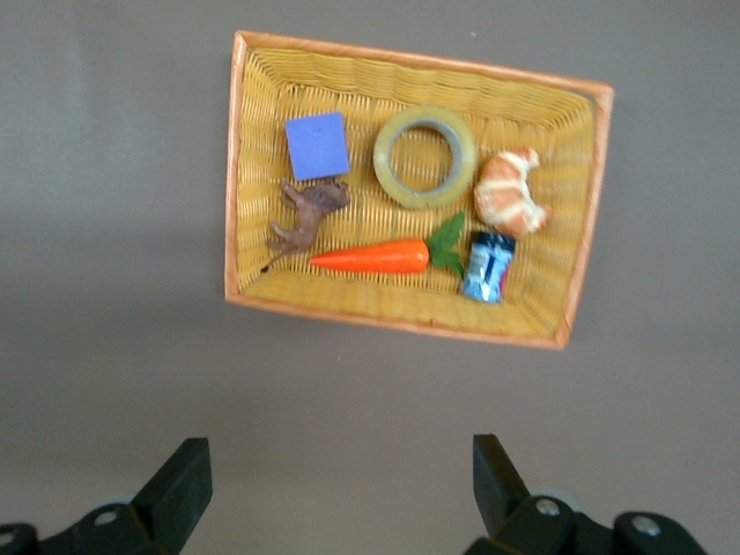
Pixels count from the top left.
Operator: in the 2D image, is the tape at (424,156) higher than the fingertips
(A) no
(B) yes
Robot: B
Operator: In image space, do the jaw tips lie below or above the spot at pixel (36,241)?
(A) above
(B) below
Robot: B
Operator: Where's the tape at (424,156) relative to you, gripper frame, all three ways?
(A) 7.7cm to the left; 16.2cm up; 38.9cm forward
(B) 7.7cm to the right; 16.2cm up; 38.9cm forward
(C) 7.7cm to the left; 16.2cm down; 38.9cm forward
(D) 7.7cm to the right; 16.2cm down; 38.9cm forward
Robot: B
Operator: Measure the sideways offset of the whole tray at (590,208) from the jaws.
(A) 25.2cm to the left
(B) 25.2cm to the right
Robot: B
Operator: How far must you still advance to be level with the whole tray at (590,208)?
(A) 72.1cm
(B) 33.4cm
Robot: B
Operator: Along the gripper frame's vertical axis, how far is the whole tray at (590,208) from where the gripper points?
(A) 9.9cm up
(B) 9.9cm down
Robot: A
